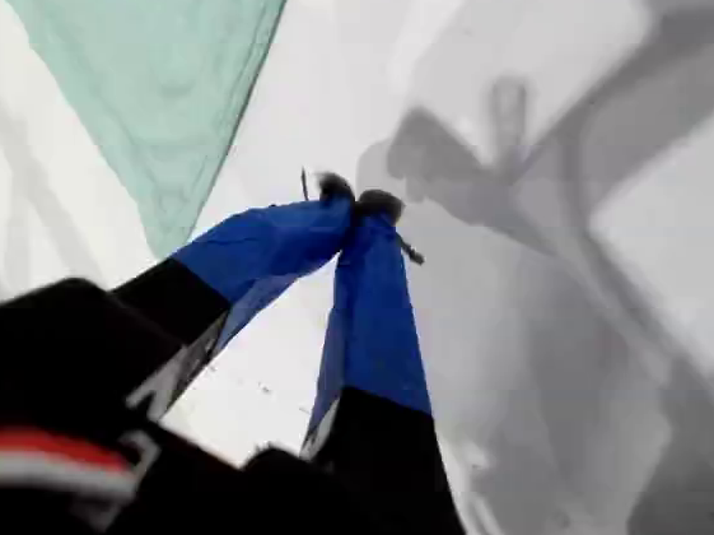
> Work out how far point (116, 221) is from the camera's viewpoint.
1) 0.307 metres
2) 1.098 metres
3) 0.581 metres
1
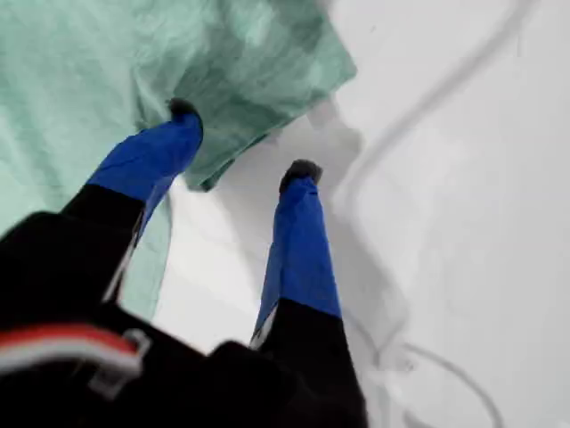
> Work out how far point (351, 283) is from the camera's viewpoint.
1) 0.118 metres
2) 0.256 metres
2
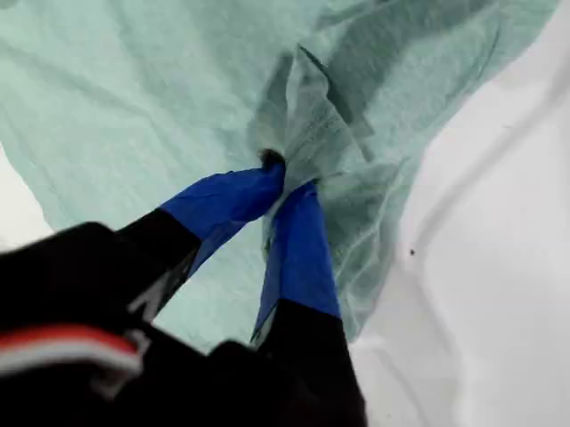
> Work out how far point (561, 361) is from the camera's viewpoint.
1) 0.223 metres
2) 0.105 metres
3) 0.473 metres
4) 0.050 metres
1
